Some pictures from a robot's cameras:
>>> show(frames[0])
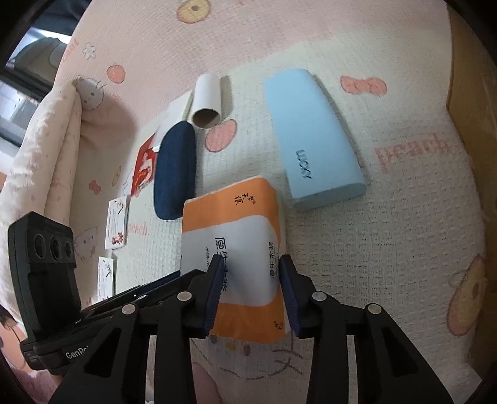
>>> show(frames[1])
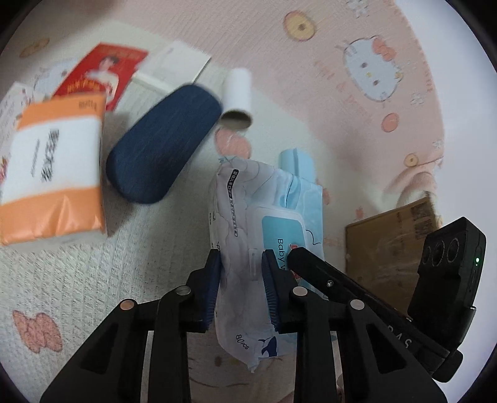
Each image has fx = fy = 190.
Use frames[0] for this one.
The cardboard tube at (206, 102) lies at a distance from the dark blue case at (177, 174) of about 11 centimetres.
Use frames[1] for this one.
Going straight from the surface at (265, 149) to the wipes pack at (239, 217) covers 17 centimetres.
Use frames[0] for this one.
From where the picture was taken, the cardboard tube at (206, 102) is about 23 centimetres away.
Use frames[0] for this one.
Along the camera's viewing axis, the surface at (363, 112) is 14 centimetres out.
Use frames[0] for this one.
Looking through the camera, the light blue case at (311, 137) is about 14 centimetres away.
